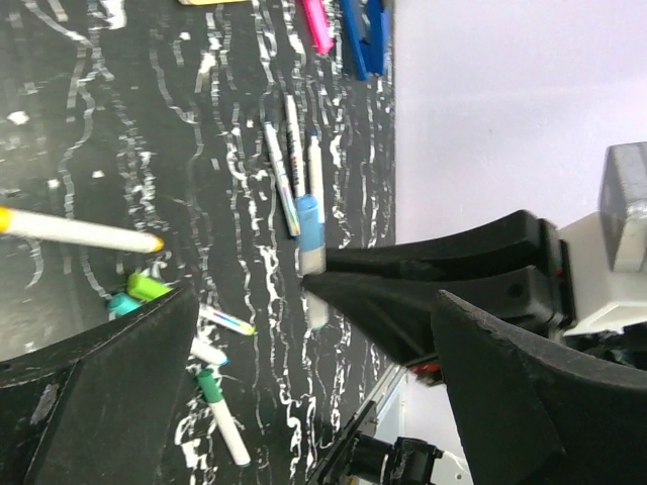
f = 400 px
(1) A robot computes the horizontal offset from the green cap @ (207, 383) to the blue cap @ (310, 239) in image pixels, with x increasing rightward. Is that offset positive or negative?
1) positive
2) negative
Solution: 1) positive
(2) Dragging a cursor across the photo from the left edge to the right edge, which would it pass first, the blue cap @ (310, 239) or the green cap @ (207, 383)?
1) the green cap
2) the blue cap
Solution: 1) the green cap
